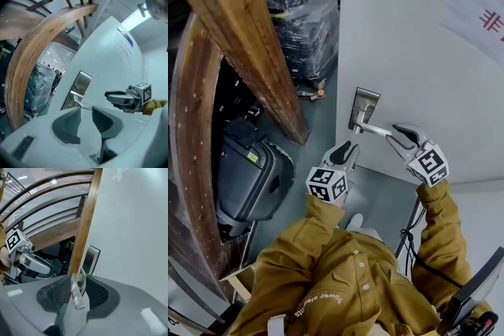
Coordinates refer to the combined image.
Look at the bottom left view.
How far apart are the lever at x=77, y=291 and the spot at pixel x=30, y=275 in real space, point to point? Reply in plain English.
Estimated: 18.1 centimeters.
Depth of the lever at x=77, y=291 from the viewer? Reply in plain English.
Close to 14.7 centimeters.
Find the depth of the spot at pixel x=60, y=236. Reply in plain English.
Its depth is about 66.7 centimeters.
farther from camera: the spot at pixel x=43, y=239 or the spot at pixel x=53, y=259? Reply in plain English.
The farther one is the spot at pixel x=53, y=259.
